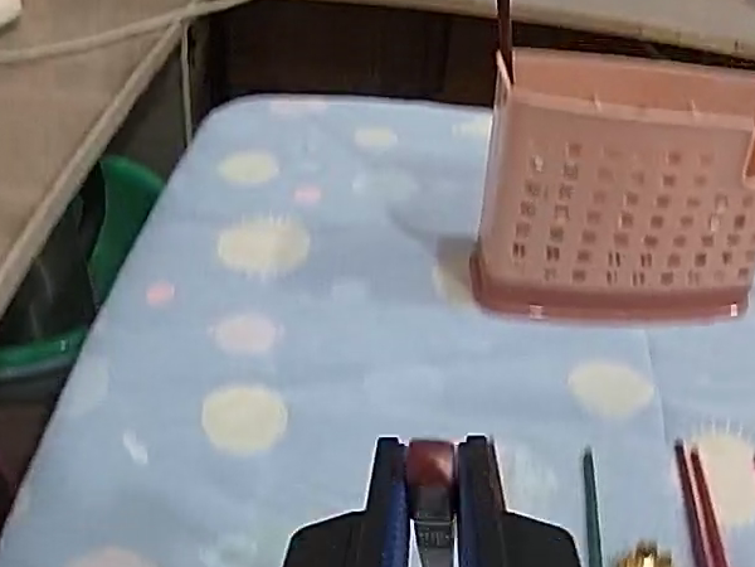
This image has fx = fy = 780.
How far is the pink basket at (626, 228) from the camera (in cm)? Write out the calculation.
Physical span ≈ 16.1 cm
Edge pixels: (621, 321), (650, 60)
Span in pixels = √((650 - 621)² + (321 - 60)²) = 263 px
Depth = focal length · physical span / span in pixels = 780 · 16.1 / 263 = 47.7 cm
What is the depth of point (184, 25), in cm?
62.2
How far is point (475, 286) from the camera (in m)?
0.488
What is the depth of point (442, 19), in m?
0.918
